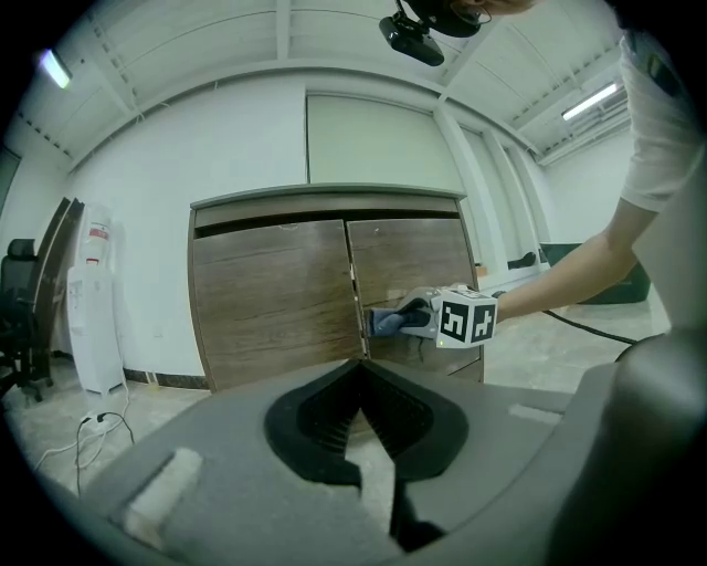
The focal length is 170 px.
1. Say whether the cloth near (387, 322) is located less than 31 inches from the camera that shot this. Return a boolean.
True
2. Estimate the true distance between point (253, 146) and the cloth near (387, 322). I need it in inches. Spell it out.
Fifty-three inches
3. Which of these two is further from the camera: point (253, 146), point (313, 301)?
Point (253, 146)
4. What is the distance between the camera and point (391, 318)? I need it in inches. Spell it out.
Fourteen inches
